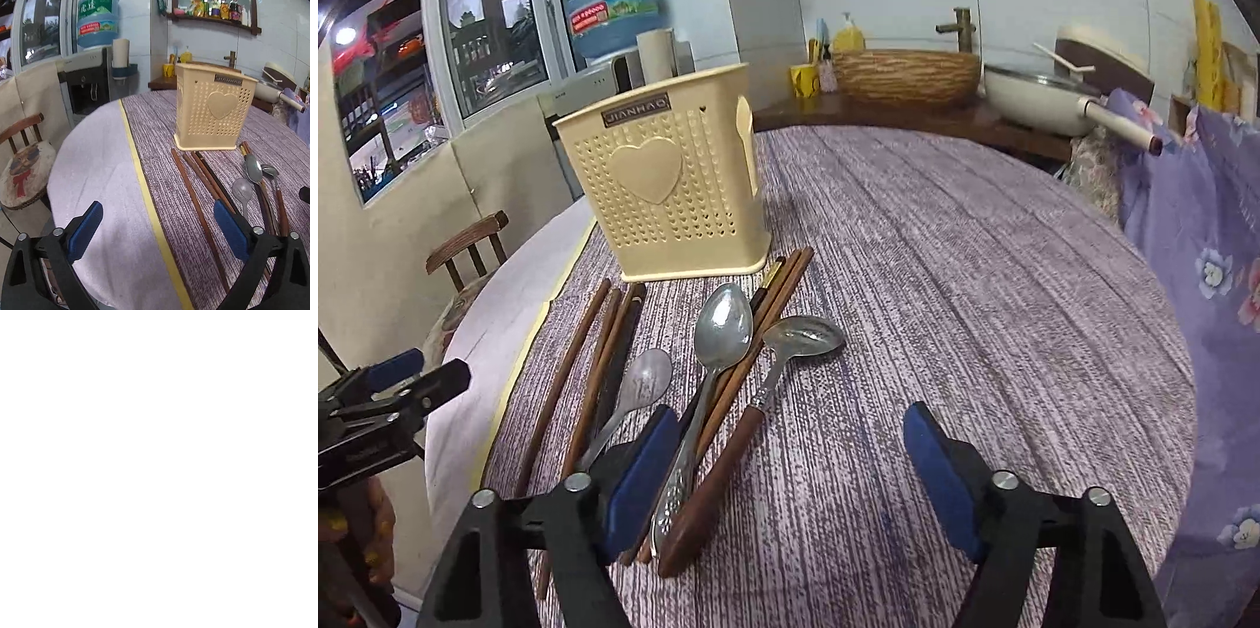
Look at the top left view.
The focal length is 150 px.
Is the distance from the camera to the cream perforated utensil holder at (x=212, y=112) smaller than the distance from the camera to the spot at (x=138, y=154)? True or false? true
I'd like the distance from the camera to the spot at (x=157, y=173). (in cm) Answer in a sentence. In this image, the depth of the spot at (x=157, y=173) is roughly 22.8 centimeters.
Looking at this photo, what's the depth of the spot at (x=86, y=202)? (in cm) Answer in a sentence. The depth of the spot at (x=86, y=202) is 18.0 centimeters.
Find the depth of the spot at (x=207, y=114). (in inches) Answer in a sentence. The spot at (x=207, y=114) is at a depth of 8.9 inches.
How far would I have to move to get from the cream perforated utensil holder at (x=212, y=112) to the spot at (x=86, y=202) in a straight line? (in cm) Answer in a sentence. As the crow flies, the cream perforated utensil holder at (x=212, y=112) to the spot at (x=86, y=202) is 23.8 centimeters.
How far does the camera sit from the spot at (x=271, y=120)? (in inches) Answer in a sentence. The distance from the camera to the spot at (x=271, y=120) is 17.1 inches.
